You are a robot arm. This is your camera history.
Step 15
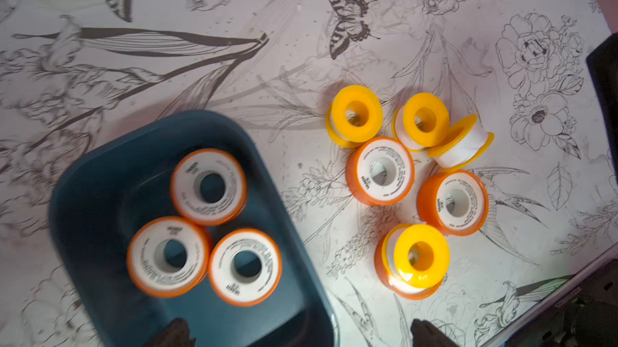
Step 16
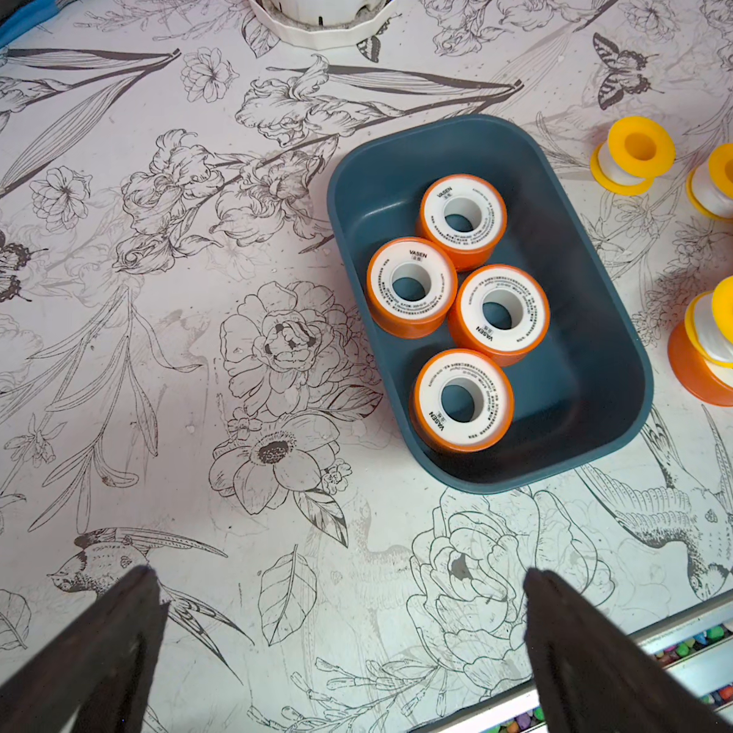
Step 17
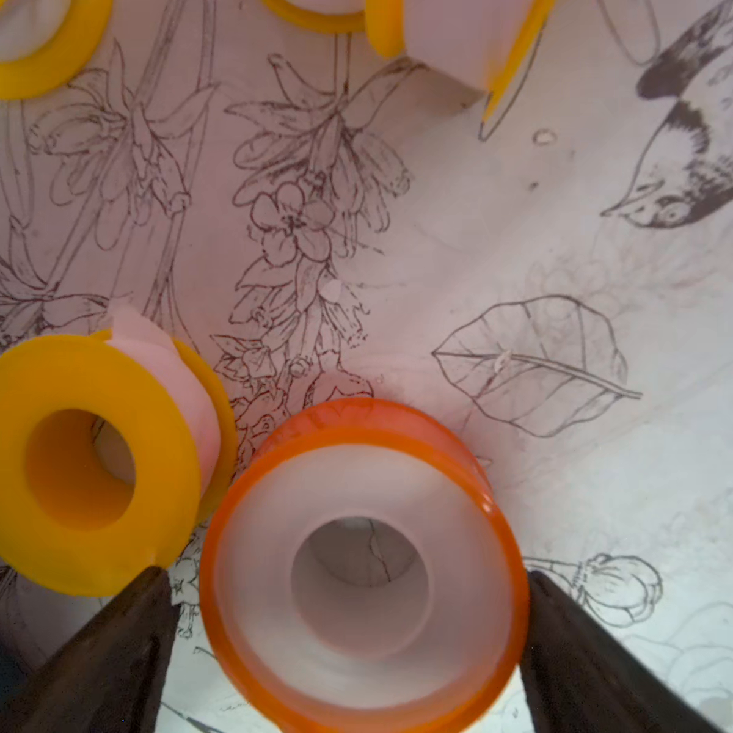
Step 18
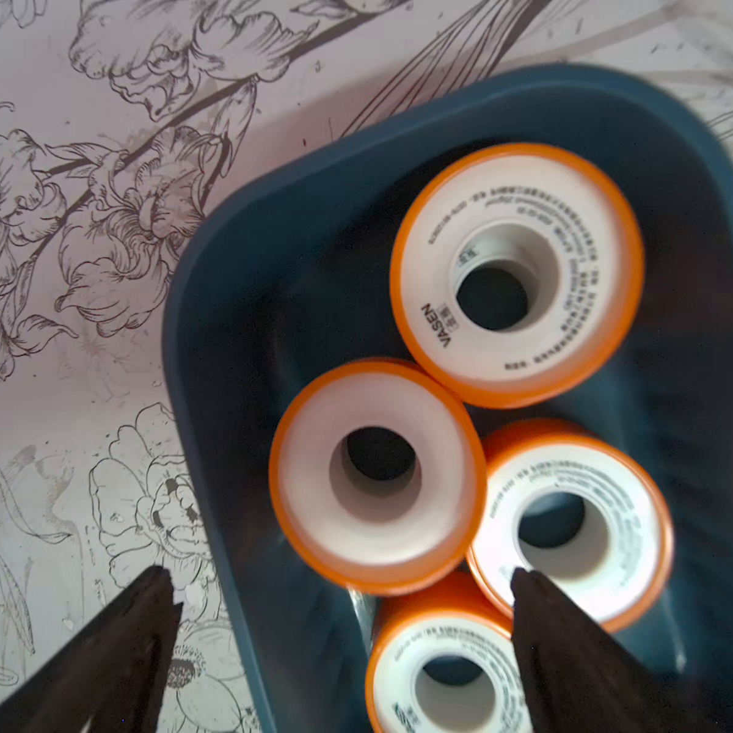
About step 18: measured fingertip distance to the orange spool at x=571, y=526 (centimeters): 11.4
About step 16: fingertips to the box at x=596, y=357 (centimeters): 27.3
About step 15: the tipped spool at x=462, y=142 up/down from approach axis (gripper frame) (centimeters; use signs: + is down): -3.2
